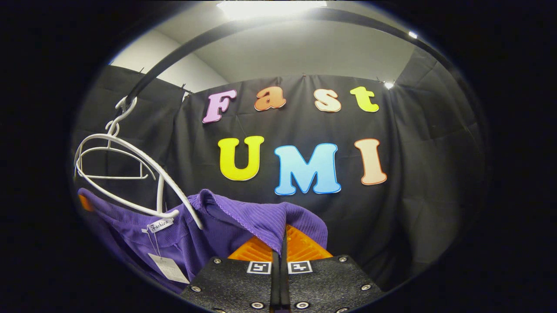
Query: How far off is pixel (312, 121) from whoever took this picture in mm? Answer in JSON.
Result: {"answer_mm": 822}
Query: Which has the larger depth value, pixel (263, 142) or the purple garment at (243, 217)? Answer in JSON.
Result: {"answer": "pixel (263, 142)"}
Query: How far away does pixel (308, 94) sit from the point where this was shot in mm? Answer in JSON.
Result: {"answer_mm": 878}
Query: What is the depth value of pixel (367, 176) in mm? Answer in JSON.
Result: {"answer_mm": 669}
